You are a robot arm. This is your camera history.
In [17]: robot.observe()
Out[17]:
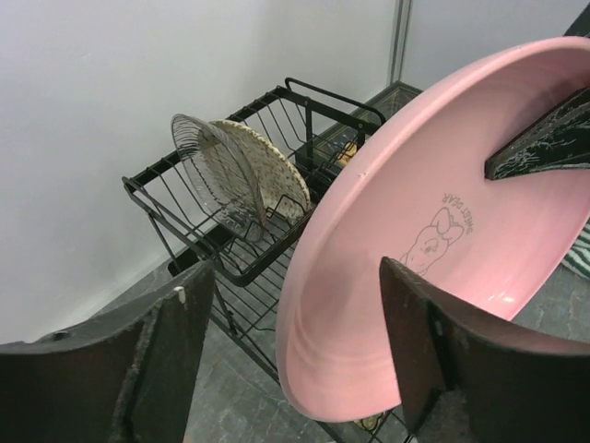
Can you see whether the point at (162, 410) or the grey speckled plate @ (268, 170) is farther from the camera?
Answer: the grey speckled plate @ (268, 170)
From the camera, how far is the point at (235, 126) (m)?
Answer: 0.361 m
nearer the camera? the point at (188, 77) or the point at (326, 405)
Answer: the point at (326, 405)
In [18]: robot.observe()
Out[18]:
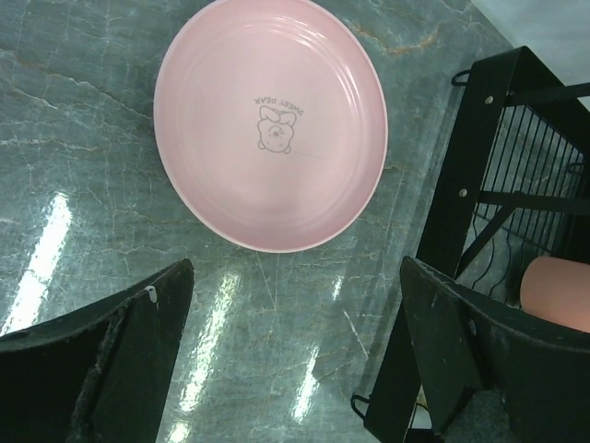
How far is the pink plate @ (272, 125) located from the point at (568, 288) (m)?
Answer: 0.386 m
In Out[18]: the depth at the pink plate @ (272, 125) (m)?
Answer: 0.300 m
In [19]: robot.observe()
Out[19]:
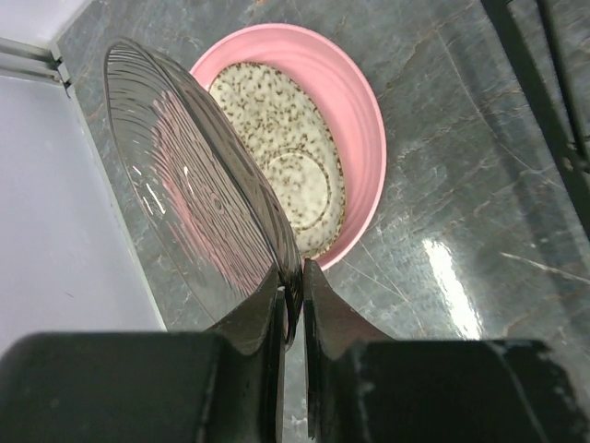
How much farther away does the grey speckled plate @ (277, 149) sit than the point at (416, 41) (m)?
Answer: 0.048 m
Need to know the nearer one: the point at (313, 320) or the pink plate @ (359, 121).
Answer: the point at (313, 320)
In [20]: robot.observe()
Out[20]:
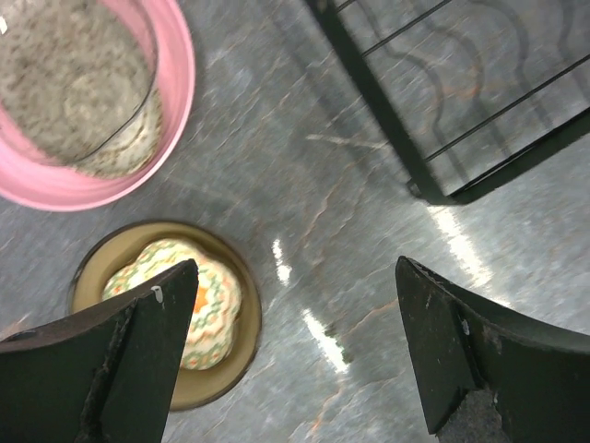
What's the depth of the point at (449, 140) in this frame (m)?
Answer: 0.287 m
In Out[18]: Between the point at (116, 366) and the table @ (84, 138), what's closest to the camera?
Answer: the point at (116, 366)
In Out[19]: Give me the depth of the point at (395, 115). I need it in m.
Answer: 0.263 m
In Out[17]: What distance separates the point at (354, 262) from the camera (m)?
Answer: 0.156 m
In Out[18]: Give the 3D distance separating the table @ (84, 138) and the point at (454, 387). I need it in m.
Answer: 0.259 m
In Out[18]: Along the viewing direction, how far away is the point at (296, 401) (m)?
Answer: 0.346 m
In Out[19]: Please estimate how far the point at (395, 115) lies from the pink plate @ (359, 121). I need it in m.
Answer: 0.027 m
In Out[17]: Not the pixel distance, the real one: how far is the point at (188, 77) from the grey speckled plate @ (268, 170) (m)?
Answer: 0.267 m
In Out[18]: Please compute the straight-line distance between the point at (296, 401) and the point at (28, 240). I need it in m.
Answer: 0.262 m
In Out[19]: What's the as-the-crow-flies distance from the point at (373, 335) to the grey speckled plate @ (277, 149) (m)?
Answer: 0.235 m
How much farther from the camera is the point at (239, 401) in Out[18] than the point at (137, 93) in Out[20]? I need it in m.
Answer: 0.042 m
